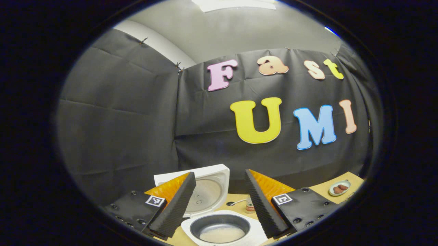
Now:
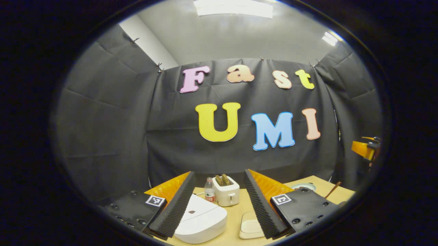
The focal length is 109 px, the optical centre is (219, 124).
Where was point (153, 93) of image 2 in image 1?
[176, 94]
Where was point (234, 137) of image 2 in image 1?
[277, 137]
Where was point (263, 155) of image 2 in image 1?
[306, 154]
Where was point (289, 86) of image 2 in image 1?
[323, 76]
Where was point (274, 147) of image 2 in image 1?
[318, 144]
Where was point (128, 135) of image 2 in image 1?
[154, 142]
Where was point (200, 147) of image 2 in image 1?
[238, 151]
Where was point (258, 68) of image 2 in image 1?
[289, 59]
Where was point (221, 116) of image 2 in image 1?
[261, 114]
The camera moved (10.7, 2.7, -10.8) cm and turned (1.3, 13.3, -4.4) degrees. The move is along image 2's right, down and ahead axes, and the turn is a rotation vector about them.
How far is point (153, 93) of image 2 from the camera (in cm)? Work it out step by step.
Same point in image 1: (176, 94)
Lens distortion: too large to triangulate
Depth: about 105.1 cm
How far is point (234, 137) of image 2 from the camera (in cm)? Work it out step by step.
Same point in image 1: (277, 137)
Lens distortion: too large to triangulate
Depth: about 82.1 cm
